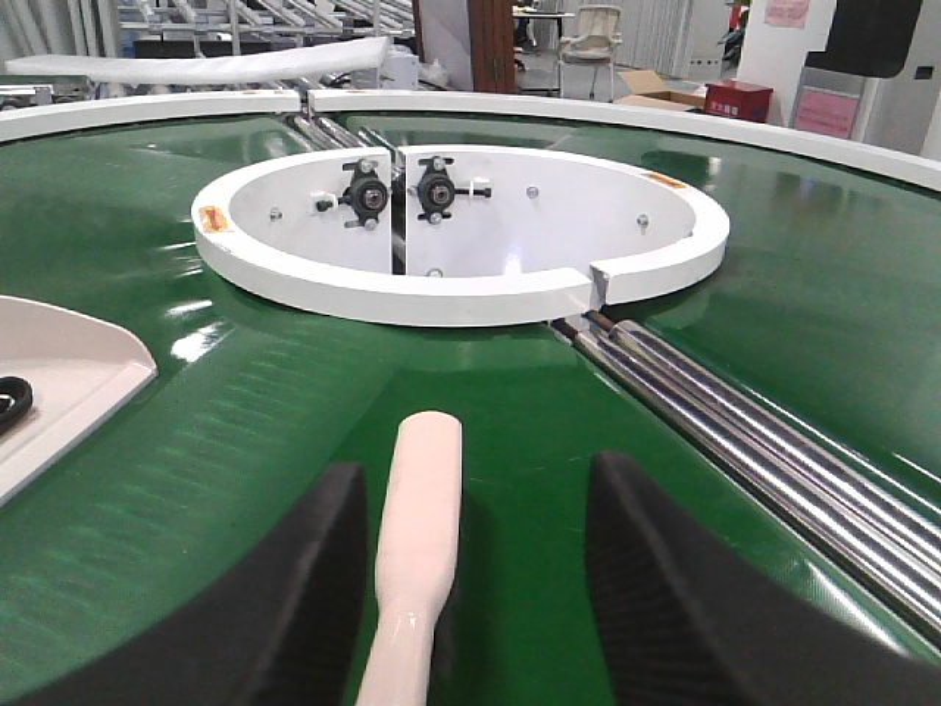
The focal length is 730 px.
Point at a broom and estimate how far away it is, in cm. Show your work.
Location: (415, 531)
Edges: (377, 555), (456, 566)
Size in pixels = sqrt((456 - 377)^2 + (566 - 555)^2) = 80 px
True size ≈ 3.6 cm
Depth = focal length * true size / size in pixels = 730 * 3.6 / 80 = 32.9 cm
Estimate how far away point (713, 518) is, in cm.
45.3
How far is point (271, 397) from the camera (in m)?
0.549
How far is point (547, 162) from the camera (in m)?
1.149
